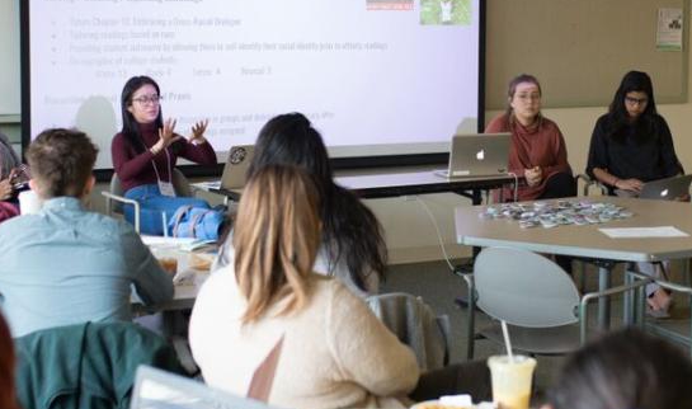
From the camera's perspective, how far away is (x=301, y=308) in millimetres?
2743

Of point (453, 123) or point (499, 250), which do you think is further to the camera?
point (453, 123)

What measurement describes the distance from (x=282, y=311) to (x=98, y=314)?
109cm

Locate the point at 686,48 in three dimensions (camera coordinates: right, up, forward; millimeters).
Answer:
(2429, 1109, 9421)

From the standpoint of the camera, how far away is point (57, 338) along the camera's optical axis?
2971 mm

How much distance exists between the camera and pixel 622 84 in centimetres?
730

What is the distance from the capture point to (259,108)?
777cm

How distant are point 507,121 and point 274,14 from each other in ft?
4.90

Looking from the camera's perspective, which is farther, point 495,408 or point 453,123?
point 453,123

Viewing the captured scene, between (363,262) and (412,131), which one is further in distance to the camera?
(412,131)

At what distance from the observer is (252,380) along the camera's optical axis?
277cm

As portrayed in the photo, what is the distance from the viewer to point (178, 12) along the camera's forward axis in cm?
745

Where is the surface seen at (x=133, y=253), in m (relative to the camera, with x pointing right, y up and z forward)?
(-0.59, -0.14, 3.80)

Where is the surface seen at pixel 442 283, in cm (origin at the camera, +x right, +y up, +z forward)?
(56, -46, 777)

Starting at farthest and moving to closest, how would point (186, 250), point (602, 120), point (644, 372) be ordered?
point (602, 120)
point (186, 250)
point (644, 372)

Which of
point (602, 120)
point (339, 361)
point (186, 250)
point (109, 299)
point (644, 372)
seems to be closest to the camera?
point (644, 372)

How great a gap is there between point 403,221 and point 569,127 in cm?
142

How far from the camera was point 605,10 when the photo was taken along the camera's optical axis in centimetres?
900

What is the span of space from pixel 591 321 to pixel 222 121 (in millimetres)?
2781

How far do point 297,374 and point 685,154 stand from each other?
23.9ft

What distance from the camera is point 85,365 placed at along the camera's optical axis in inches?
117

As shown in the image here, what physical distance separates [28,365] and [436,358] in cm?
121

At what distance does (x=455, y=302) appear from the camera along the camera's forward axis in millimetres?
6890
